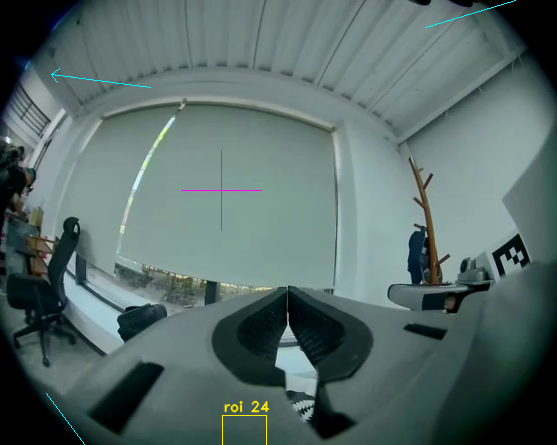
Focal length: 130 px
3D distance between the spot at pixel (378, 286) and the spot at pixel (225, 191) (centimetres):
127.8
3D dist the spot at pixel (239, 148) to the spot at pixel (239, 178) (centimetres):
26.6
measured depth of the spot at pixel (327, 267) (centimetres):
91.8
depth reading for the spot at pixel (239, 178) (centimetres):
87.4
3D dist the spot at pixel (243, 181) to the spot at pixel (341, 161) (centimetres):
85.8
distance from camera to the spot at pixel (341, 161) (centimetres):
105.5
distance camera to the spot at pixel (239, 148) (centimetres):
91.4
